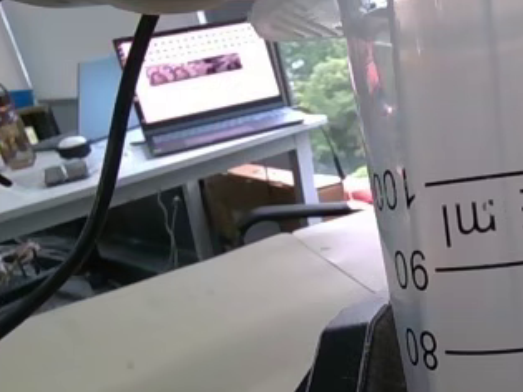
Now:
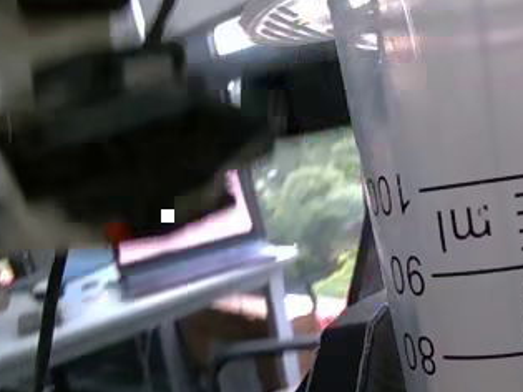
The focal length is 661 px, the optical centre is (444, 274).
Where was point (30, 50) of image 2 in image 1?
out of view
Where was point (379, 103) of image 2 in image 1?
moved
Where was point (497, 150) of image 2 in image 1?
moved
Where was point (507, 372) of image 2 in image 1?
moved
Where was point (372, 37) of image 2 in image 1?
moved
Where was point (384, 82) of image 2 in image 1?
moved
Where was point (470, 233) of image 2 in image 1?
moved
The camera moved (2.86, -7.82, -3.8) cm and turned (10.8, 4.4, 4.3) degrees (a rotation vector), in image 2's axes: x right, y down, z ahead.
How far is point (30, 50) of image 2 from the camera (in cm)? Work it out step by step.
Match in image 1: out of view, so can't triangulate
Depth by eye ~ 18.2 cm
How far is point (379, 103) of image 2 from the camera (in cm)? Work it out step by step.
Match in image 1: it moved, so can't triangulate
Depth by eye ~ 8.0 cm
